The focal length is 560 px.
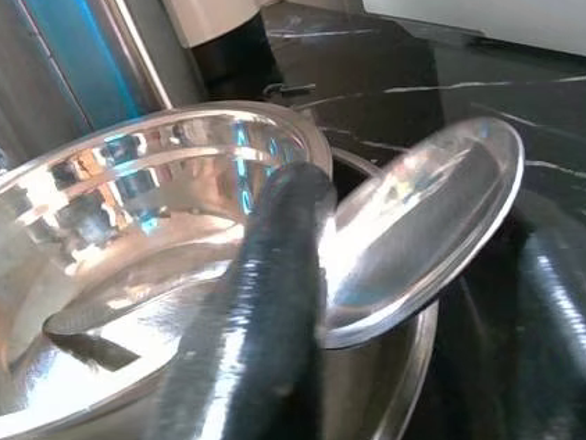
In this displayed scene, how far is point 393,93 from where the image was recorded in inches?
12.45

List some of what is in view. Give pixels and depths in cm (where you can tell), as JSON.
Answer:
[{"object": "bowl", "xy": [79, 267], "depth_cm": 21.0}, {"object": "small tilted steel dish", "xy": [425, 213]}]

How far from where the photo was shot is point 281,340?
0.06 meters

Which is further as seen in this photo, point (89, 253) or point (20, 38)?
point (20, 38)

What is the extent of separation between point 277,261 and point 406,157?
0.08 meters

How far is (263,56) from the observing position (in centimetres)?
44.0

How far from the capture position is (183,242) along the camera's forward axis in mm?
213

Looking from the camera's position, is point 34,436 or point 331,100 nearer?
point 34,436

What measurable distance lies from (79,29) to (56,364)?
157mm

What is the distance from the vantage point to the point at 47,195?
21.5cm

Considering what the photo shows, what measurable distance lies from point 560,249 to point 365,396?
2.83 inches

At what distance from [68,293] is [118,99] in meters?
0.11

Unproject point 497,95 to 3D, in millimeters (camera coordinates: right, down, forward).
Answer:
(107, -66, 280)

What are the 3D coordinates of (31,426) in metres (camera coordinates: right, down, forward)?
(-0.049, 0.038, 0.108)

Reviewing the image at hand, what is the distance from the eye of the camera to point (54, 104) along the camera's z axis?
0.890 ft

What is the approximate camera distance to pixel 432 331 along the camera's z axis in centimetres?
13.8

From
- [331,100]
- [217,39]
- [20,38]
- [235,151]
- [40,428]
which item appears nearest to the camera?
[40,428]

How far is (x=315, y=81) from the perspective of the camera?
36.8 cm
